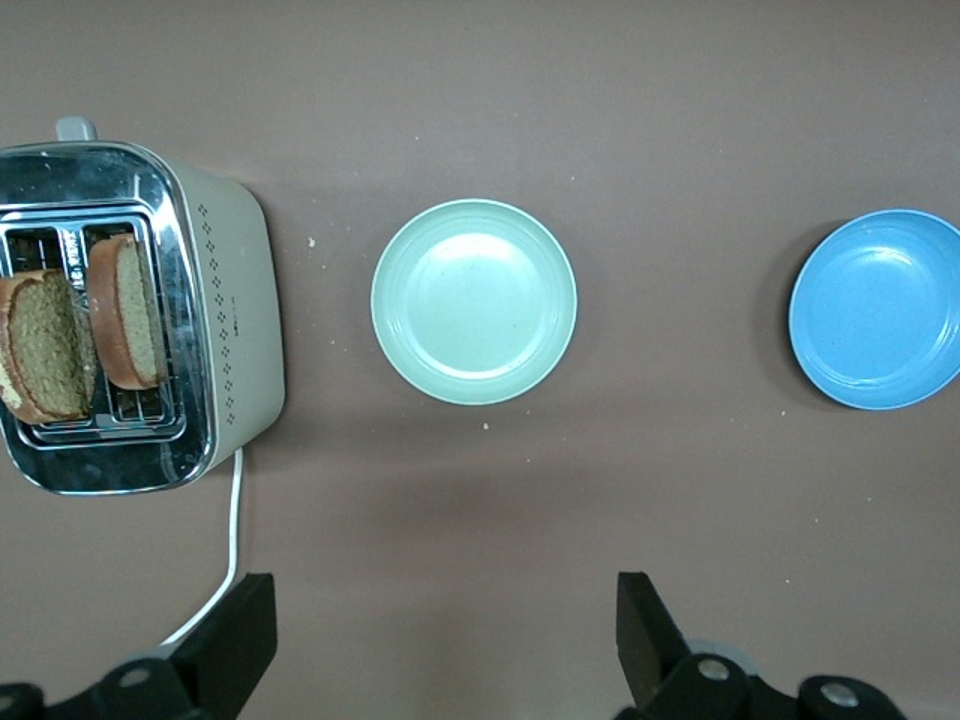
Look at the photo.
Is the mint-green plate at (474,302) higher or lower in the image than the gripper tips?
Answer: Higher
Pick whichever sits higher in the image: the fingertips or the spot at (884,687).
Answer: The fingertips
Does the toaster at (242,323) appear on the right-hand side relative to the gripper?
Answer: No
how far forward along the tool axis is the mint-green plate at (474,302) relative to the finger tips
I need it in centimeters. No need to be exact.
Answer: 43
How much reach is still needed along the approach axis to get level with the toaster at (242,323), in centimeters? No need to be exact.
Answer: 32
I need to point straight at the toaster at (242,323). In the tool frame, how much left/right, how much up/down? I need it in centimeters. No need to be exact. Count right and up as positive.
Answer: [-19, 7]
